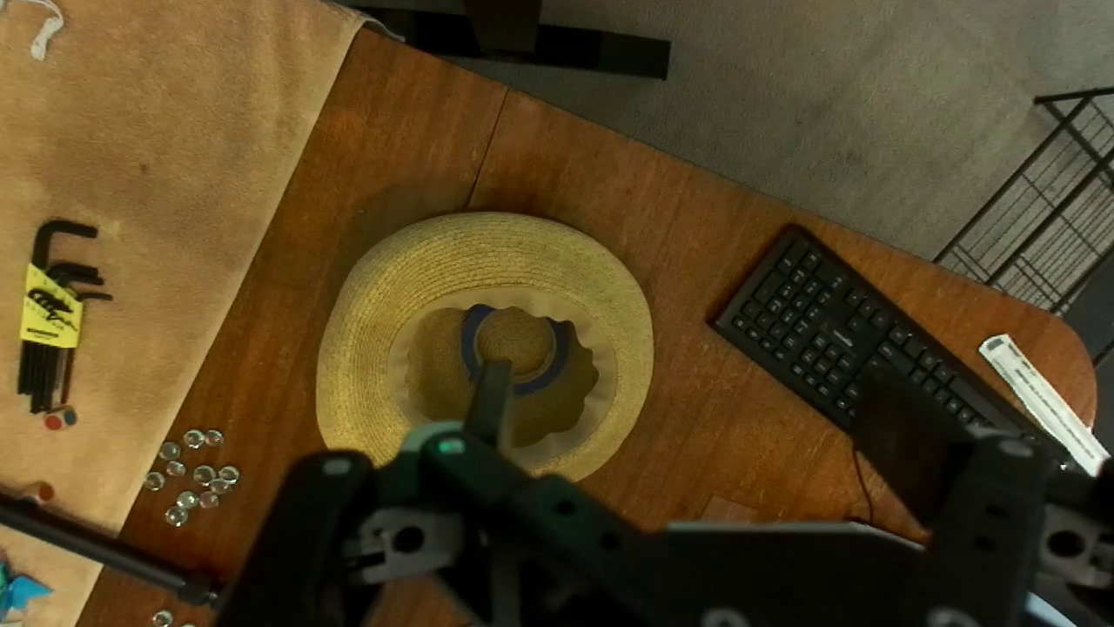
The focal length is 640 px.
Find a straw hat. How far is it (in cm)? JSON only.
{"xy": [485, 286], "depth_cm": 55.5}
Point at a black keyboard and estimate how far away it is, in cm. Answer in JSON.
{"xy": [806, 319], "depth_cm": 66.6}
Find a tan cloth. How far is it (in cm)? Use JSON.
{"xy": [160, 116], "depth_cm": 59.7}
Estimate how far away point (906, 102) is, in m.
1.387
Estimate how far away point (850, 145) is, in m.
1.405
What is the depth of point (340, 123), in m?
0.611
